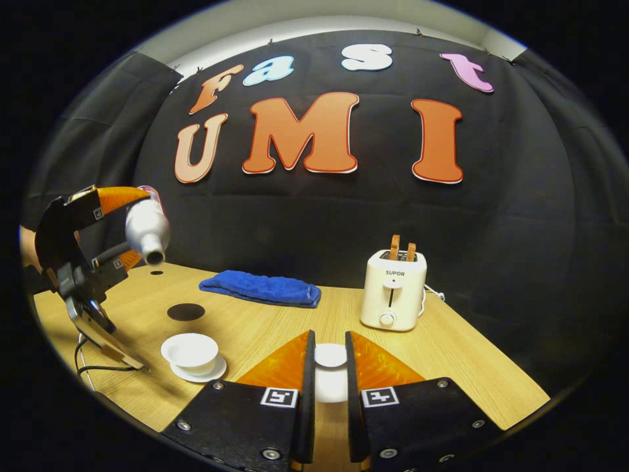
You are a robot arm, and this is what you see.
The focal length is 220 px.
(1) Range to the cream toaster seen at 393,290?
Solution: Around 350 mm
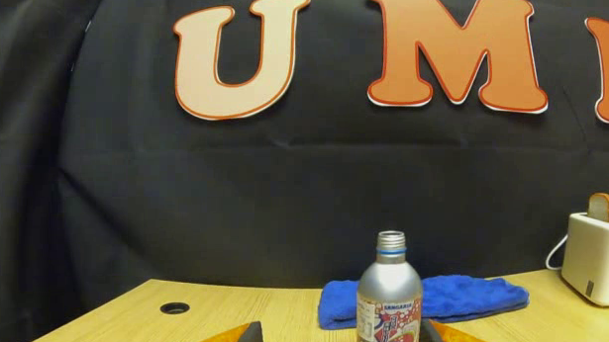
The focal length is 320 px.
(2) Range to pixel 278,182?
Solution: Around 565 mm
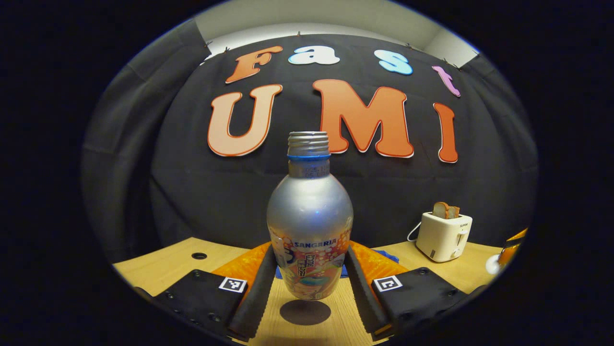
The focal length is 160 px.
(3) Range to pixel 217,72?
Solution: Around 495 mm
